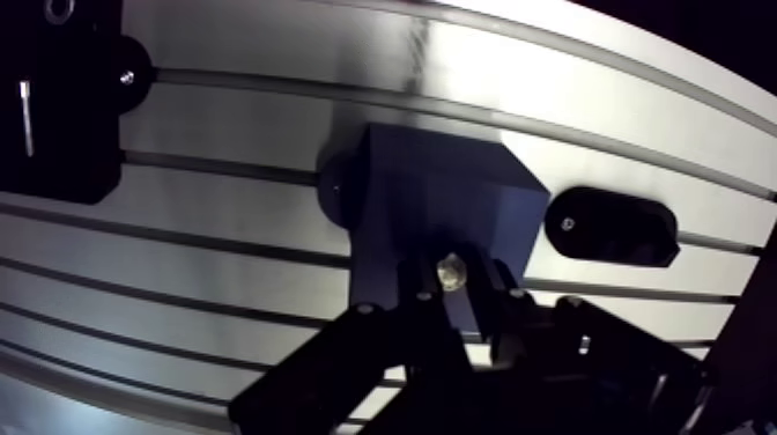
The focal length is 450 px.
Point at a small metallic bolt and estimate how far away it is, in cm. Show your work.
Location: (457, 275)
Edges: (445, 257), (459, 288)
Span in the image = sqrt((459 - 445)**2 + (288 - 257)**2) = 34 px
True span ~ 1.3 cm
Depth = focal length * true span / span in the image = 450 * 1.3 / 34 = 17.2 cm
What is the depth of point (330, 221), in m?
0.25
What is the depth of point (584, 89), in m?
0.22
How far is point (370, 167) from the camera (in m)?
0.17
